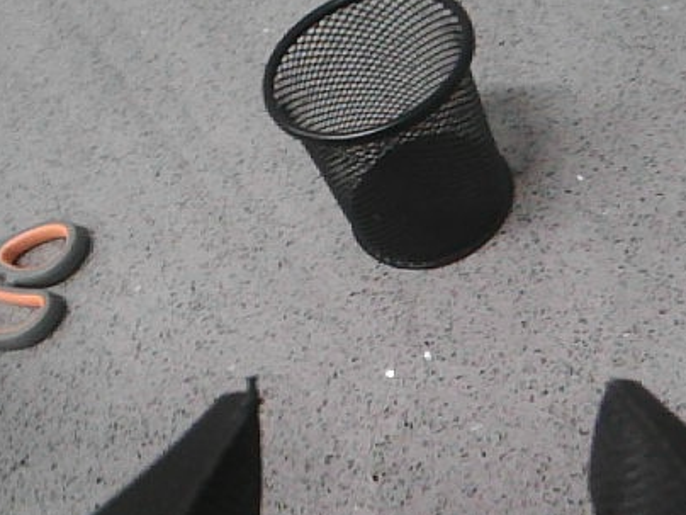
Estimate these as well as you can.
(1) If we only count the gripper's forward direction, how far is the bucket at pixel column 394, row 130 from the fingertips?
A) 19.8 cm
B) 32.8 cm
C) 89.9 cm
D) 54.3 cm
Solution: A
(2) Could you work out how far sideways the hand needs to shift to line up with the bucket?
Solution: 1.2 cm to the left
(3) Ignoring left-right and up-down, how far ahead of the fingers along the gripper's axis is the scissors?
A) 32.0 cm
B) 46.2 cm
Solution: A
